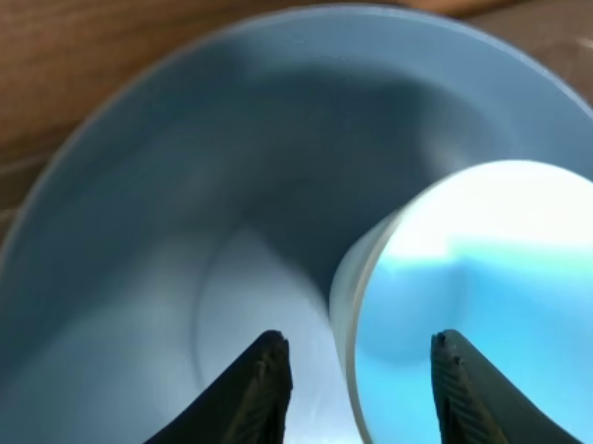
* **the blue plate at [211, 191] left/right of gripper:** Left.
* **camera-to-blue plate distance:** 157 millimeters.
